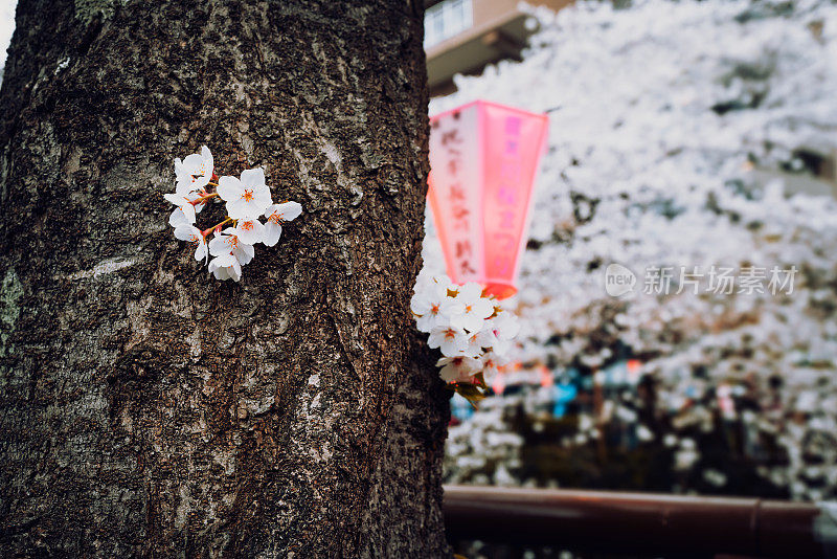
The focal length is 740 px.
The camera is separated from the cherry blossom cluster at pixel <236, 219> by 47.5cm.
Side to side, the width of the white cherry blossom at pixel <245, 194> is about 3.1cm.
Measured across, the cherry blossom cluster at pixel <236, 219> comes to 8.0cm.
In camera coordinates, the white cherry blossom at pixel <245, 194> has a depth of 48.1cm.
